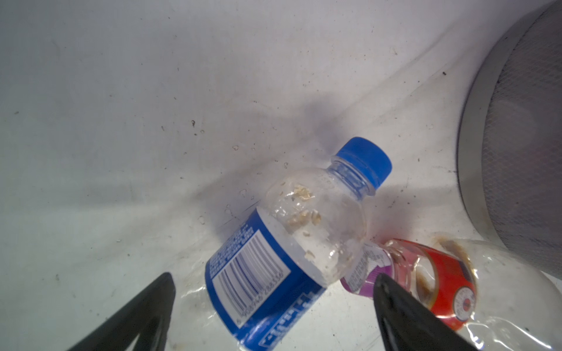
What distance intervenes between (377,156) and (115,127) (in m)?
0.155

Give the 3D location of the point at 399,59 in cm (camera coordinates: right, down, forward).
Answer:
(8.9, -7.6, 14.2)

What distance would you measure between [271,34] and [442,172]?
166 millimetres

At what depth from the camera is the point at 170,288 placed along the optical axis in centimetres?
9.2

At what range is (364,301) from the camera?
16.7 cm

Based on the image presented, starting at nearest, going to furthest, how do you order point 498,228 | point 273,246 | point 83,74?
point 273,246, point 83,74, point 498,228

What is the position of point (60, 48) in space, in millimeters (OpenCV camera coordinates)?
(-120, -65, 110)

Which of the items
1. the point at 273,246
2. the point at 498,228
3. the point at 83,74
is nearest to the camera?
the point at 273,246

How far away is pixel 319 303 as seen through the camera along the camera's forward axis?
161 mm

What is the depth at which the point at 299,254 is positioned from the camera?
9.2 cm

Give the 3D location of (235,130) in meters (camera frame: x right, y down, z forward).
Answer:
(-0.026, -0.026, 0.131)

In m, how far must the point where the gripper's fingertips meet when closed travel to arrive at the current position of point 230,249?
0.027

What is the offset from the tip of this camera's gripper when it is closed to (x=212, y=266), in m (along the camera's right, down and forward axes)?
(-0.030, -0.008, 0.002)

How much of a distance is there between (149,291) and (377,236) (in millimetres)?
155

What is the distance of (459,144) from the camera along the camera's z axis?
0.521 feet

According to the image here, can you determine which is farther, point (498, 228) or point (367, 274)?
point (498, 228)

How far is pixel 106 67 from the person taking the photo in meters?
0.115

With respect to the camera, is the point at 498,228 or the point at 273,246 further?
the point at 498,228

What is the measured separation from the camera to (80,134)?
0.117 m

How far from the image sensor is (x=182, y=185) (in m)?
0.130

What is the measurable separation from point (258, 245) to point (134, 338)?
52mm

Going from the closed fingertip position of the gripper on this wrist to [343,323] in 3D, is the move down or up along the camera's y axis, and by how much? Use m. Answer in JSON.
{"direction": "down", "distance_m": 0.068}

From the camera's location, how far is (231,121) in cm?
12.9

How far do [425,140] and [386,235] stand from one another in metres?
0.077

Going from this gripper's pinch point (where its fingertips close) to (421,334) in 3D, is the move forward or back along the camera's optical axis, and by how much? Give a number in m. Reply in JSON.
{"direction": "back", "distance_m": 0.027}

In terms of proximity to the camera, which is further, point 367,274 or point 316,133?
point 316,133

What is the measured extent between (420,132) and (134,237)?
218mm
